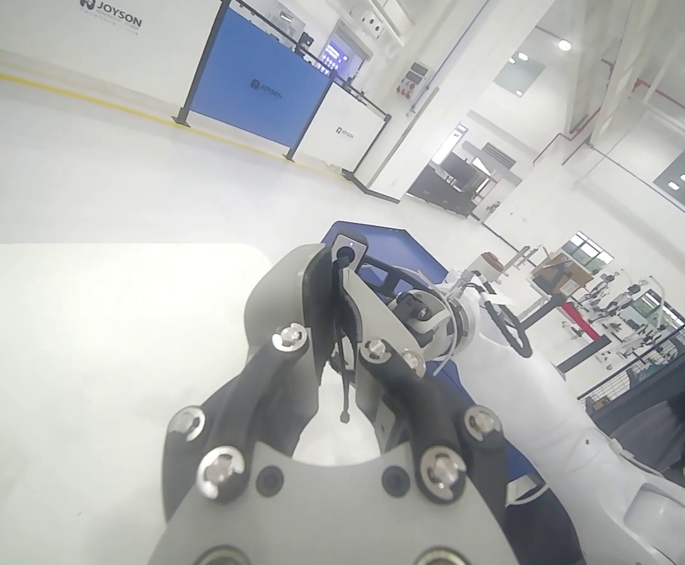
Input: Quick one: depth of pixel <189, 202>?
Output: About 1.97 m.
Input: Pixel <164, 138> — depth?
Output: About 2.41 m.
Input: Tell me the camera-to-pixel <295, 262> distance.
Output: About 0.12 m.
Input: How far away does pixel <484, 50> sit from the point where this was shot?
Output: About 3.73 m.
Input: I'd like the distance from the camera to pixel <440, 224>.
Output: About 5.49 m.
